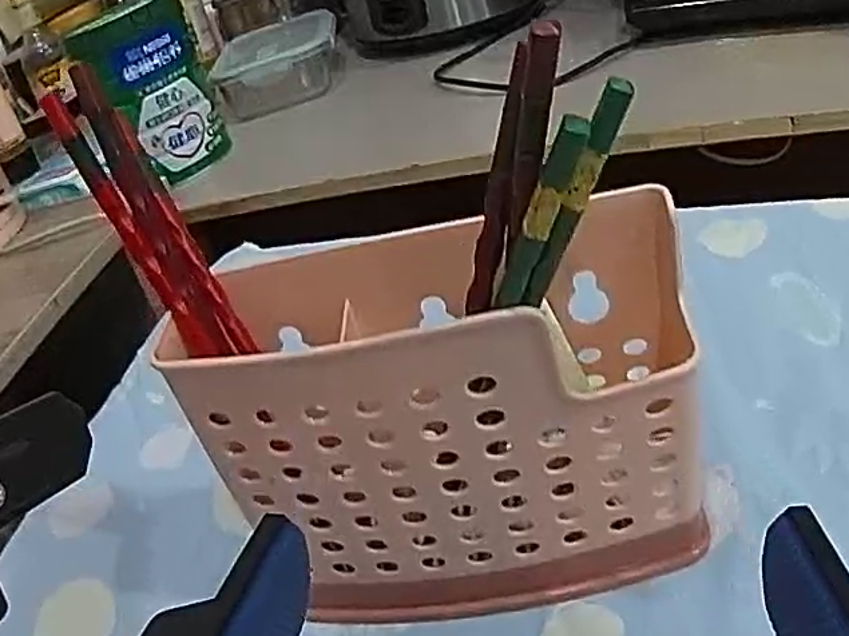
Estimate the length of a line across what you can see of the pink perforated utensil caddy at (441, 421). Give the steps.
Actual size ≈ 17.9 cm
Opposite edges: (210, 460), (698, 378)
Apparent size = √((698 − 210)² + (460 − 378)²) = 495 px
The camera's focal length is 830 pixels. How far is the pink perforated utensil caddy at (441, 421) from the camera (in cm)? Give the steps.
Depth = focal length × actual size ÷ apparent size = 830 × 17.9 ÷ 495 = 30.0 cm
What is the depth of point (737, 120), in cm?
62.7
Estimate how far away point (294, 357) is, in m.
0.253
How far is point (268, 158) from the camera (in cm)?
76.7
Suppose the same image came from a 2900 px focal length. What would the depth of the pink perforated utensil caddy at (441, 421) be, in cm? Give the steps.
Depth = focal length × actual size ÷ apparent size = 2900 × 17.9 ÷ 495 = 104.9 cm
